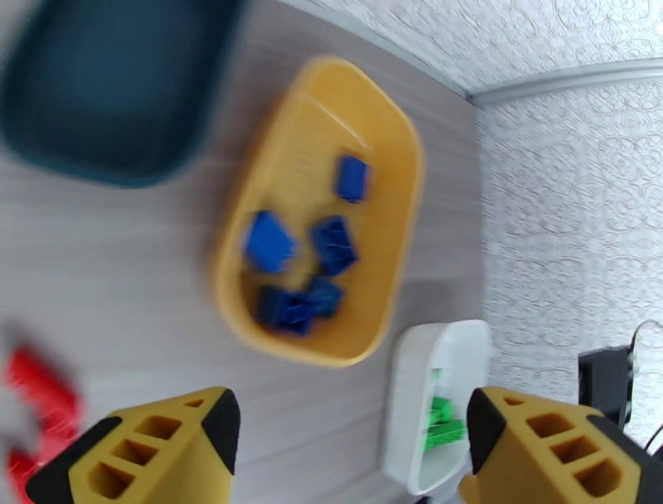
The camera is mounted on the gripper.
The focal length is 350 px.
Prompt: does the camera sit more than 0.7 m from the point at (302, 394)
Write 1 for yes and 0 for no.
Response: 0

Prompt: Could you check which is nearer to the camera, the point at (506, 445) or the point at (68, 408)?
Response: Going with the point at (506, 445).

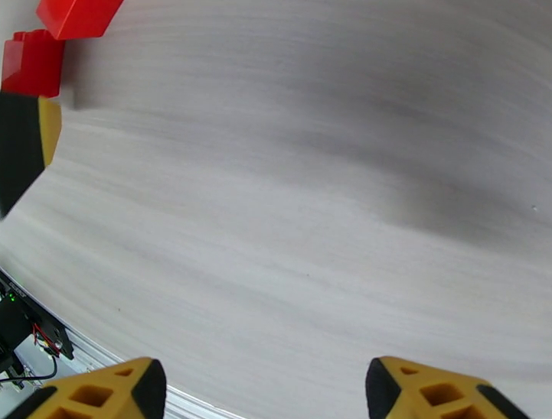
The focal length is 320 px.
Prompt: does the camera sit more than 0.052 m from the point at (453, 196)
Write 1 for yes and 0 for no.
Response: 1

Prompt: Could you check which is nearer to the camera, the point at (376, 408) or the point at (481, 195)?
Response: Going with the point at (376, 408).

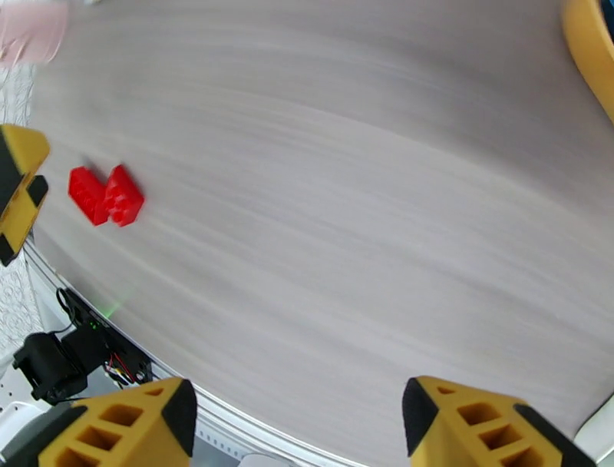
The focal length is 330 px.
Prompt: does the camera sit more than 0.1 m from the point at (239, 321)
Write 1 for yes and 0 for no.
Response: 1

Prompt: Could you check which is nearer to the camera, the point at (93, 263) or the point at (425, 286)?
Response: Going with the point at (425, 286).

